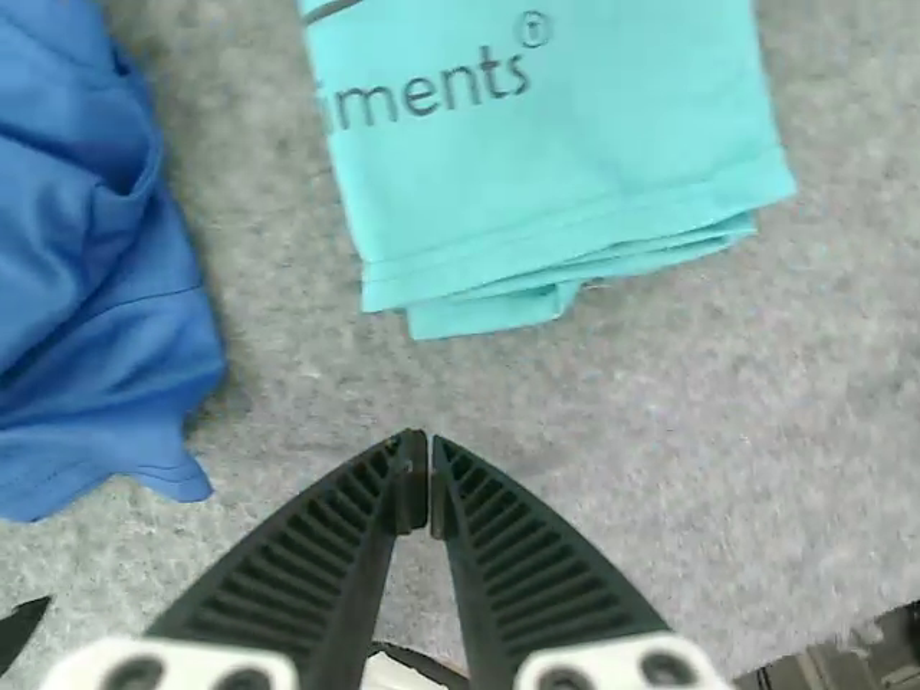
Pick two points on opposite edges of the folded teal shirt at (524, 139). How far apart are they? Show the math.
Physical size ≈ 14.9 cm
Edge pixels: (337, 179), (767, 89)
Size in pixels = sqrt((767 - 337)^2 + (179 - 89)^2) = 439 px
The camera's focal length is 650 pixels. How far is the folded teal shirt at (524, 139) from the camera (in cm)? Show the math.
Distance from the camera = focal length * physical size / size in pixels = 650 * 14.9 / 439 = 22.1 cm
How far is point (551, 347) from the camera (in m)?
0.257
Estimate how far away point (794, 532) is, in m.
0.279
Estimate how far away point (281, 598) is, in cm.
8.8
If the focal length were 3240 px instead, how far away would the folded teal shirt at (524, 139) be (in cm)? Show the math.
Distance from the camera = focal length * physical size / size in pixels = 3240 * 14.9 / 439 = 110.0 cm
